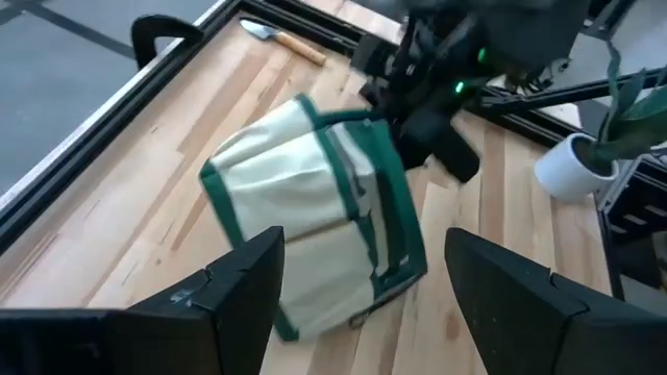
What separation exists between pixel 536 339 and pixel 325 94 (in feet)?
1.743

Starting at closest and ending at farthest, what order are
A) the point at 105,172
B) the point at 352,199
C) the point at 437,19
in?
the point at 352,199, the point at 437,19, the point at 105,172

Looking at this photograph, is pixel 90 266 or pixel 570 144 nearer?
pixel 90 266

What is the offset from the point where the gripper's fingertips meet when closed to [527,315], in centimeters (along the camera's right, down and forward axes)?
(2.9, 0.6, -4.1)

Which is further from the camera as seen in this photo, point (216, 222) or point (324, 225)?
point (216, 222)

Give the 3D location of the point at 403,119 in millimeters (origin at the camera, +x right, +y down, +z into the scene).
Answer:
(59, -62, 293)

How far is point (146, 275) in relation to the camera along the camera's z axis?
347 mm

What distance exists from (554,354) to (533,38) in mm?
233

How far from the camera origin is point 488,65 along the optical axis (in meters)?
0.268

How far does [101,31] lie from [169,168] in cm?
171.3

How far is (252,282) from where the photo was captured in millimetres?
75

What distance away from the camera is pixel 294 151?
0.242 metres

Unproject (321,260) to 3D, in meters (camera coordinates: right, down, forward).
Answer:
(-0.011, 0.056, 0.266)

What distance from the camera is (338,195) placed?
0.243 metres

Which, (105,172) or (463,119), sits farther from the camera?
(463,119)

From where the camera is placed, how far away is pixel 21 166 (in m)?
1.195

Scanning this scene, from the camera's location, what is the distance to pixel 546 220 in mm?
546

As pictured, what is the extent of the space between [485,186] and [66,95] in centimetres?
165.8

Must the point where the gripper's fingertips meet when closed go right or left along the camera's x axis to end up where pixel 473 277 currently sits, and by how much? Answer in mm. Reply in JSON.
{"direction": "right", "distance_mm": 26}

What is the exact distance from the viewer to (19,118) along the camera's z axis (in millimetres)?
1289

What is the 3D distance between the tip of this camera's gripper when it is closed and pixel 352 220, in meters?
0.143

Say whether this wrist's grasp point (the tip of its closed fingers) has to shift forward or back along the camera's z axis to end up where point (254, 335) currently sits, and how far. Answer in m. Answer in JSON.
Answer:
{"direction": "back", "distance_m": 0.031}

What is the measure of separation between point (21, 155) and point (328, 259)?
1490 millimetres

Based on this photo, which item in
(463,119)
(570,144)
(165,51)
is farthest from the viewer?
(463,119)

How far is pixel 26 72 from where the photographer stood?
1.404 meters

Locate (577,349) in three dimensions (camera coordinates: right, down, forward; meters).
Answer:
(0.041, 0.027, 0.056)

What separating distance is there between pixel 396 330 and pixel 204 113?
1.248 ft
